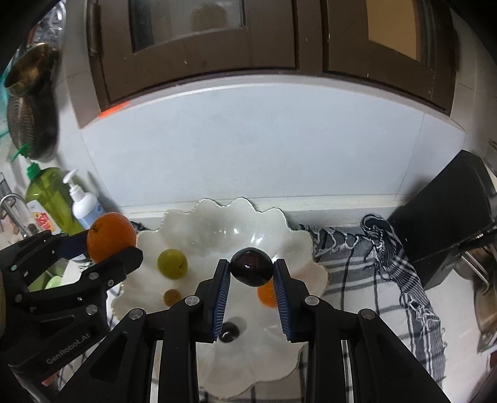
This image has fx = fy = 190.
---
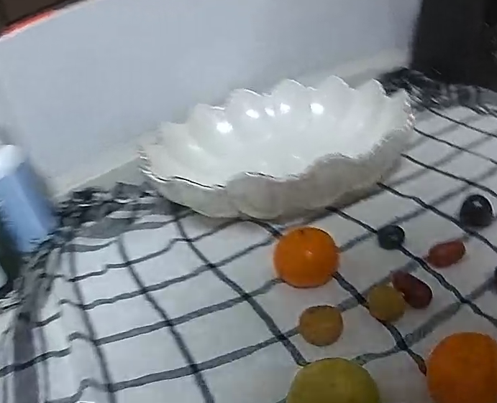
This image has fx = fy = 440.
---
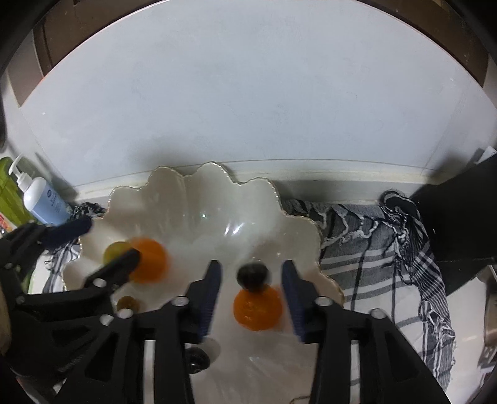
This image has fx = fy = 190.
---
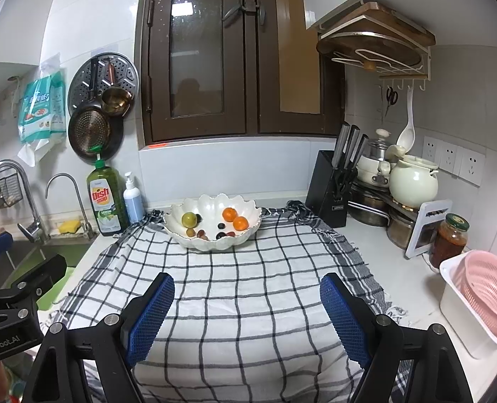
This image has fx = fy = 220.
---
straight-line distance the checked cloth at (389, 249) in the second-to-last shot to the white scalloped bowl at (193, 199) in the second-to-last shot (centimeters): 25.8
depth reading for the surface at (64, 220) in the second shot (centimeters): 47.6
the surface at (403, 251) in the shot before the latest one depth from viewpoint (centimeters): 19.4
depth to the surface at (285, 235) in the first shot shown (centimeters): 27.8
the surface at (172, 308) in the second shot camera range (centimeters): 33.0
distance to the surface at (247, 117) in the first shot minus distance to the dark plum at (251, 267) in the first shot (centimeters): 11.3
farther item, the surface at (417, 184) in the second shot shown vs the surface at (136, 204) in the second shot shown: surface at (136, 204) in the second shot shown
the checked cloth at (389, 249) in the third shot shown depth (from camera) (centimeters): 20.4
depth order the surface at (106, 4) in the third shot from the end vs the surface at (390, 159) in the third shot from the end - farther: surface at (106, 4) in the third shot from the end
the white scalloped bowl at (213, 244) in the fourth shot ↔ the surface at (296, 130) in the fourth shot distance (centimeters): 53.6
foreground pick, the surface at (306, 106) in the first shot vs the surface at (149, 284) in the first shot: surface at (306, 106) in the first shot
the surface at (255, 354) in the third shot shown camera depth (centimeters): 15.0
